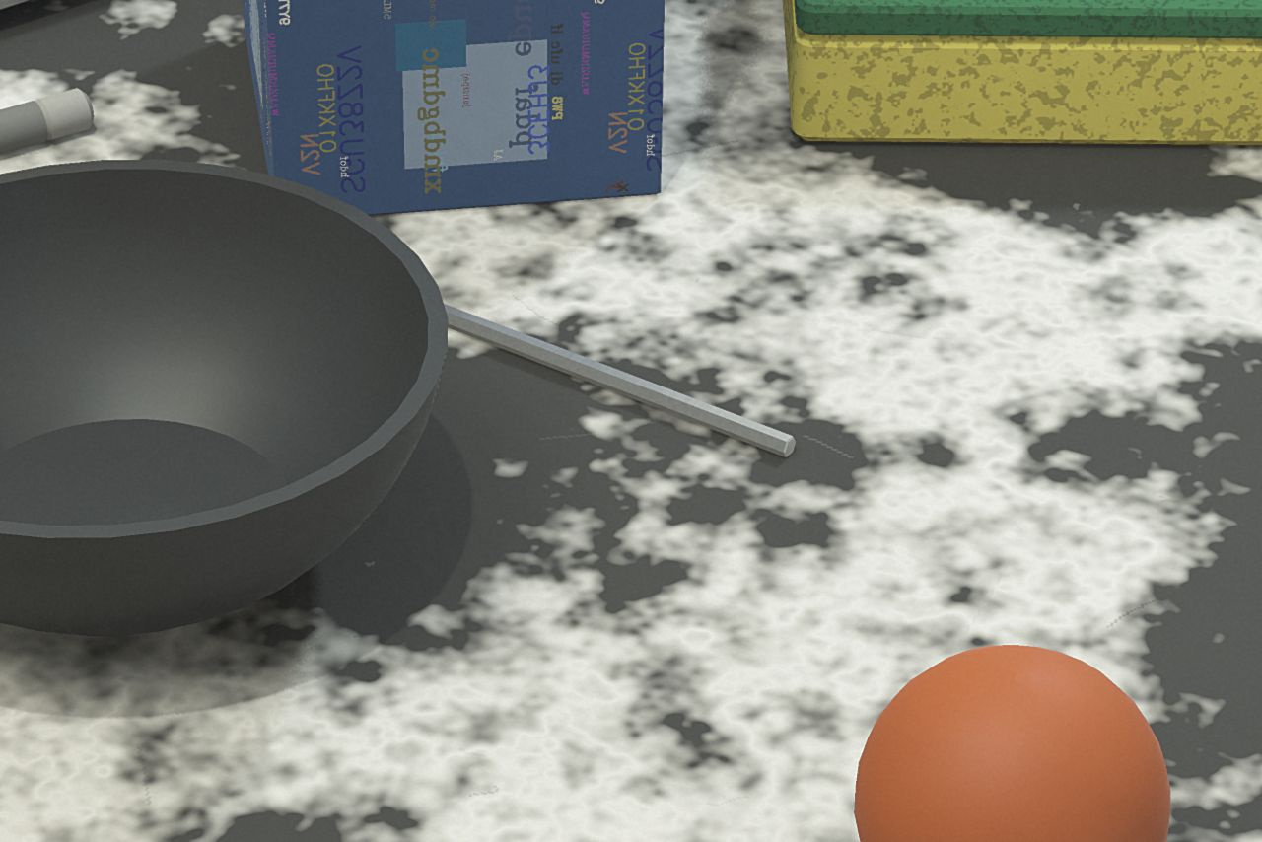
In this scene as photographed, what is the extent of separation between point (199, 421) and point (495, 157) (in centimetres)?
8.6

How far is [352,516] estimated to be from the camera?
596mm

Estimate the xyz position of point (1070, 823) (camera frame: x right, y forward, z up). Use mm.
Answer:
(57, 531, -53)

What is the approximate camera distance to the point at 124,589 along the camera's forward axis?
1.903 ft

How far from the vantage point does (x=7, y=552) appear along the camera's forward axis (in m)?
0.574

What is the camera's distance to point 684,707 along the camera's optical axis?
0.602 meters

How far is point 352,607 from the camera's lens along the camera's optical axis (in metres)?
0.621

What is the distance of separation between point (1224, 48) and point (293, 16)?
16.7 centimetres

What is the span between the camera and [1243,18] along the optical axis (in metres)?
0.720

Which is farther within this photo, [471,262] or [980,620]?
[471,262]

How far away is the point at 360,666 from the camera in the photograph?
609 mm

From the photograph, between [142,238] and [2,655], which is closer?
[2,655]

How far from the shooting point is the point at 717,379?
26.49 inches

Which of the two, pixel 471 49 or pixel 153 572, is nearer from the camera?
pixel 153 572

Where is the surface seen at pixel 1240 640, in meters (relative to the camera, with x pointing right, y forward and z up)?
(0.093, 0.617, -0.033)

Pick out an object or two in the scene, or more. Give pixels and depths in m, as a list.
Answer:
- hex key (620, 382): 0.667 m

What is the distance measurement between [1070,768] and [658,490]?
5.16 inches

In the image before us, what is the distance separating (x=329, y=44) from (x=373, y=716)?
14.3 cm
